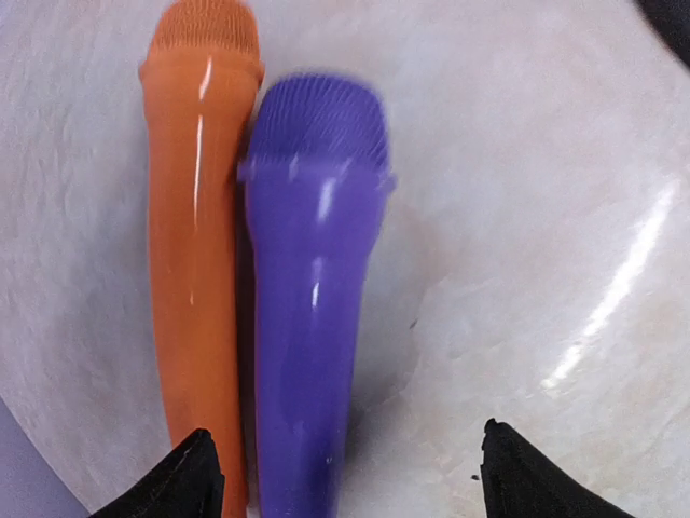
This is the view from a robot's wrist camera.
How far left or right, up or down, and forward or back must the fingertips move to reach the microphone seen at (315, 172)?
=> 0.9 centimetres left / 6.4 centimetres up / 3.7 centimetres forward
